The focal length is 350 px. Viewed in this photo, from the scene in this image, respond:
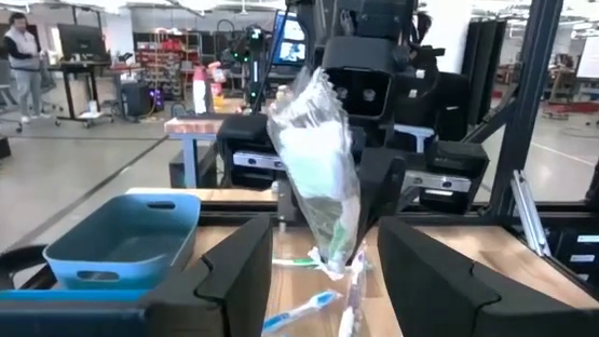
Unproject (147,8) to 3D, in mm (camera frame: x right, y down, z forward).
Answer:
(-2076, -2185, 4749)

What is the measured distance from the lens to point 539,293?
0.061 metres

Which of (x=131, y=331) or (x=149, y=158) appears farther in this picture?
(x=149, y=158)

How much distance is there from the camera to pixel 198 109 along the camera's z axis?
1.958 m

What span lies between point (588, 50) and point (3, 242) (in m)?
6.429

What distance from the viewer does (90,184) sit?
3131mm

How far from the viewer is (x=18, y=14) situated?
14.692 feet

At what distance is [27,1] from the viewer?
4598mm

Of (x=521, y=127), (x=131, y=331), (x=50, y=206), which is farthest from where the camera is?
(x=50, y=206)

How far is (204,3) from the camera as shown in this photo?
15.149 feet

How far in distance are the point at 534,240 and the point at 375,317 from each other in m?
0.358

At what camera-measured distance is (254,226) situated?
0.095m

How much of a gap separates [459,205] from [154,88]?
17.345ft

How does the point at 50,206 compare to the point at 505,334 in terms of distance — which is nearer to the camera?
the point at 505,334

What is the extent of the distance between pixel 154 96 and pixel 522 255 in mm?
5131

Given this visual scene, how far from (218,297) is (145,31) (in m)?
5.570

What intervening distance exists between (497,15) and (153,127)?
497.0 cm

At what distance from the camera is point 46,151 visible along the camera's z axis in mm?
4103

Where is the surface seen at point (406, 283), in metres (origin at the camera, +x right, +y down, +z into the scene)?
(0.026, 0.028, 0.084)

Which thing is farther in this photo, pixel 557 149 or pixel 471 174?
pixel 557 149

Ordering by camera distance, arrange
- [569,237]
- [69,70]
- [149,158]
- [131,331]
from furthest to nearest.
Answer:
1. [69,70]
2. [149,158]
3. [569,237]
4. [131,331]

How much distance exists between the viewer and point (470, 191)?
242 millimetres

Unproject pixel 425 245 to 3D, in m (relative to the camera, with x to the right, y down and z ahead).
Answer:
(0.030, 0.018, 0.082)
